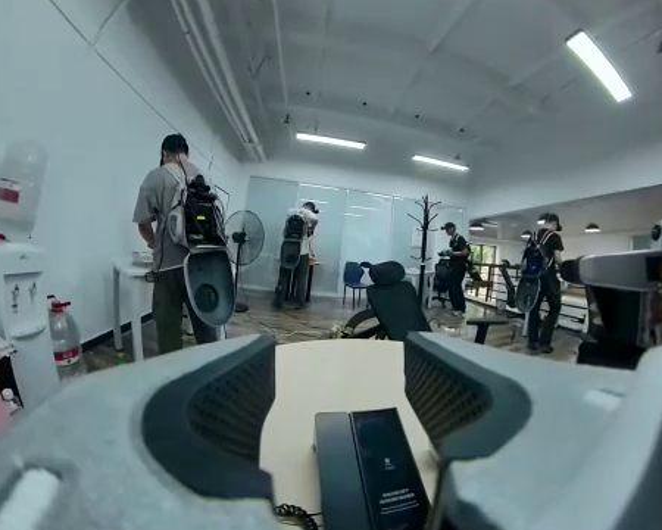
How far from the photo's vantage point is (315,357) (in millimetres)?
654

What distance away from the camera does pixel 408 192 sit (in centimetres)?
487.3

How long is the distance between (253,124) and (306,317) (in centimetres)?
382.2

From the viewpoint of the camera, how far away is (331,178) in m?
4.630

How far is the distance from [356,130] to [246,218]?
2.949 m

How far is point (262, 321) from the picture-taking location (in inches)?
113.04

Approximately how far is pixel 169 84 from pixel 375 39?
2532mm

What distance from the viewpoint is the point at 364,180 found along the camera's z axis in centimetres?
472.7

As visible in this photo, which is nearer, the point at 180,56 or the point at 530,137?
the point at 180,56

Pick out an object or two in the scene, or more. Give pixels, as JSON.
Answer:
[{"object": "telephone", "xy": [374, 483]}]

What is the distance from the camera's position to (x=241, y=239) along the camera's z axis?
3.104 m

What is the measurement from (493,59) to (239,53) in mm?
3621

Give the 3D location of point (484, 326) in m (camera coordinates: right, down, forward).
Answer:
(0.894, 0.389, 1.147)

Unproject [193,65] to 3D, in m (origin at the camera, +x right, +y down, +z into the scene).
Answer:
(-1.704, -2.282, 1.771)

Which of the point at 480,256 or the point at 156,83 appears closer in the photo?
the point at 156,83

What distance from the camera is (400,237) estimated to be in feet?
16.172

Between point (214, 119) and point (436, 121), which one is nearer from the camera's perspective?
point (214, 119)

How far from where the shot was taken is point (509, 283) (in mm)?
3305
